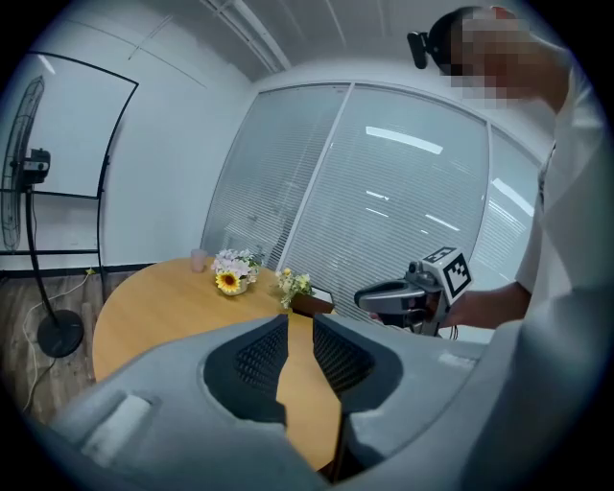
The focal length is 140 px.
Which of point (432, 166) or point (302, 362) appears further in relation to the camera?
point (432, 166)

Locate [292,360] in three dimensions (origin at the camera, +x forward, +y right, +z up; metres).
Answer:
(0.398, -0.046, -0.379)

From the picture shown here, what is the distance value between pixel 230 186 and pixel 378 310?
1615 millimetres

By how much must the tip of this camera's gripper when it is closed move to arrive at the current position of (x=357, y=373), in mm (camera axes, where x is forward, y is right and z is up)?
(-48, 20, -18)

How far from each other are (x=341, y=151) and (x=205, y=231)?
1652 mm

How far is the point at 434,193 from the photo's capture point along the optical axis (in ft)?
2.228

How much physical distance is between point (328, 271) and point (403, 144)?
0.996 meters

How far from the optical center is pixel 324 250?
3.142 feet

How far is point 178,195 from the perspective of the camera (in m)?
1.244

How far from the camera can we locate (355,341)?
68mm

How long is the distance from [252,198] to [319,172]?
636mm

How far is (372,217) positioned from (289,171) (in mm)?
721

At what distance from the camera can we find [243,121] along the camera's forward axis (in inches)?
52.27

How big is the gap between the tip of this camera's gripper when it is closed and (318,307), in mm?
625

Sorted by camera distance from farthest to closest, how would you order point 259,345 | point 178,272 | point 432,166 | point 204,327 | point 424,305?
1. point 432,166
2. point 178,272
3. point 204,327
4. point 424,305
5. point 259,345

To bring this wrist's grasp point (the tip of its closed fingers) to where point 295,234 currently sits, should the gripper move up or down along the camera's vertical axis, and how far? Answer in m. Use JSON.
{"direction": "up", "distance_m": 0.123}

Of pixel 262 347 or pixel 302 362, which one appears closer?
pixel 262 347

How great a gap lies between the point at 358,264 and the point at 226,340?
35.11 inches

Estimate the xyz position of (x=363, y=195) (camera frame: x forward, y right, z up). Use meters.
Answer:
(0.855, 0.359, 0.310)

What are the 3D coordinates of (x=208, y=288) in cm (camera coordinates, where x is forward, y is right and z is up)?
(55.6, -43.0, -19.5)

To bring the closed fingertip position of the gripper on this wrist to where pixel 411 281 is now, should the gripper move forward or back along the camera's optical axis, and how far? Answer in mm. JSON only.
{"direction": "forward", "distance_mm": 111}

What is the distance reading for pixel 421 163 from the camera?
0.698 metres

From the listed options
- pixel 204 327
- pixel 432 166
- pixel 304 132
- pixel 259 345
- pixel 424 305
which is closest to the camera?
pixel 259 345

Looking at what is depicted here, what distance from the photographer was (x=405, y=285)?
215 mm

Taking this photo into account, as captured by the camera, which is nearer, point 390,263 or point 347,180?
point 390,263

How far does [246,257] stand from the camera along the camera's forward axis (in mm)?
641

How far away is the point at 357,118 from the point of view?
84.3cm
